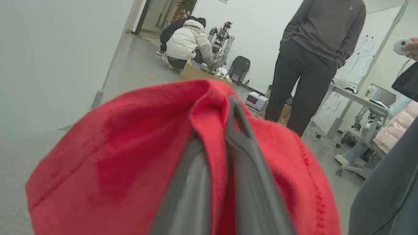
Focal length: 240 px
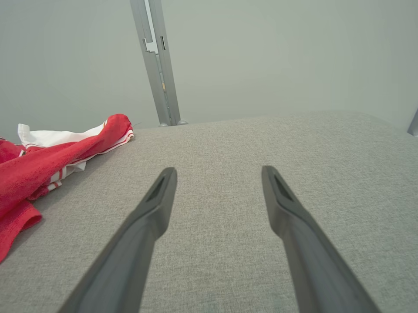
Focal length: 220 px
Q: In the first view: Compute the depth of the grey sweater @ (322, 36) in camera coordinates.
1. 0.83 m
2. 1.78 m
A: 2
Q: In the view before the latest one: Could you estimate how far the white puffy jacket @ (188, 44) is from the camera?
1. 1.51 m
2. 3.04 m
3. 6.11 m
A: 2
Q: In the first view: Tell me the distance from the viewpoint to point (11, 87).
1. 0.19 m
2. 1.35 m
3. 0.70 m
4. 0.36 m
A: 3
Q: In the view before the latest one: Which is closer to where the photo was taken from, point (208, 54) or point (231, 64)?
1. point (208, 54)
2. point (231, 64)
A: 1
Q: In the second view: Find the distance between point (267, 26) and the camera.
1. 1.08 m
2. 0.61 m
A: 2
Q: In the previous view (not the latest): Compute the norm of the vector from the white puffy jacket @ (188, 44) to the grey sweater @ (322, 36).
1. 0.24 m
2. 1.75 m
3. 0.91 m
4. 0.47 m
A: 2
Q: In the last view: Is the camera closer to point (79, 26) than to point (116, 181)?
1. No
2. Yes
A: 1
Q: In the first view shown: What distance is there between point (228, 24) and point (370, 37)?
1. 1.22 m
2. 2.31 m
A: 2
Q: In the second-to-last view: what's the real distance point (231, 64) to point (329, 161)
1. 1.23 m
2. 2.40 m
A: 2
